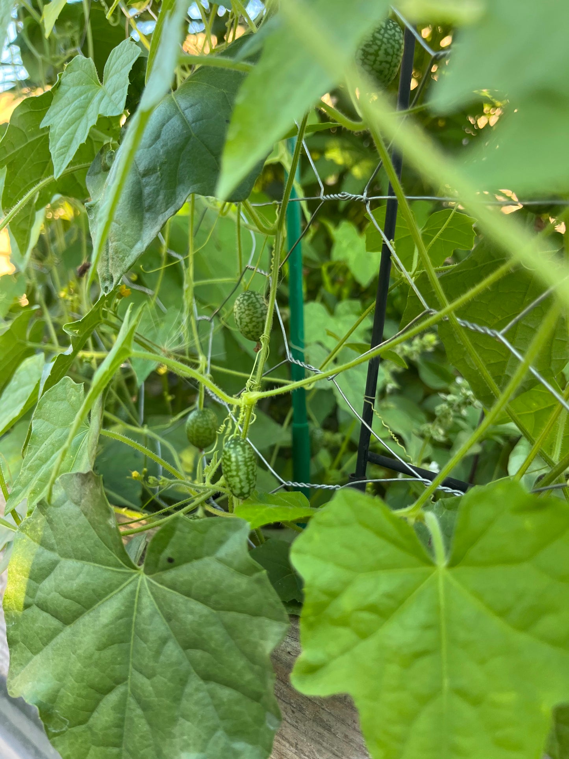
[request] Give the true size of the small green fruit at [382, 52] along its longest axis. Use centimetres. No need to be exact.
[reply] 2
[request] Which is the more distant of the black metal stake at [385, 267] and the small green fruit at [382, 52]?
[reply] black metal stake
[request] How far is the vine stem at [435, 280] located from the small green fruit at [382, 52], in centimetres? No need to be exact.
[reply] 8
